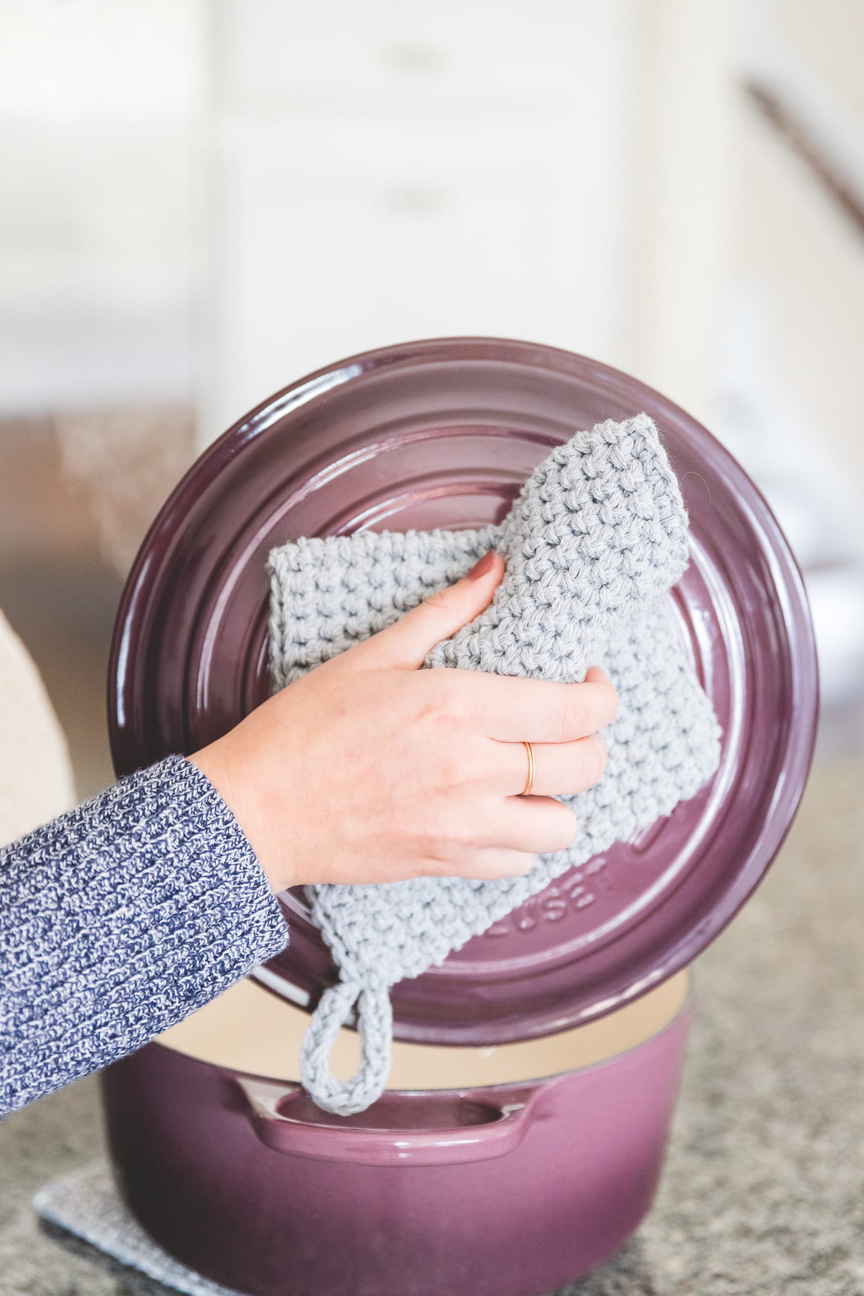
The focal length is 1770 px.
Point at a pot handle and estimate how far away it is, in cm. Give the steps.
Pixel: (381, 1141)
Edge pixels: (254, 1122), (521, 1138)
Span in the image = √((521 - 254)² + (1138 - 1122)²) = 267 px
True span ≈ 10.3 cm
Depth = focal length · true span / span in the image = 1770 · 10.3 / 267 = 68.3 cm
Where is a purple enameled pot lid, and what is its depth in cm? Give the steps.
Pixel: (471, 478)
Edge pixels: (244, 421), (741, 903)
Span in the image = √((741 - 244)² + (903 - 421)²) = 692 px
True span ≈ 28.6 cm
Depth = focal length · true span / span in the image = 1770 · 28.6 / 692 = 73.2 cm
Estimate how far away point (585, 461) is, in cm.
67.0
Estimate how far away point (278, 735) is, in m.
0.653
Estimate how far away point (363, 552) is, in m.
0.707
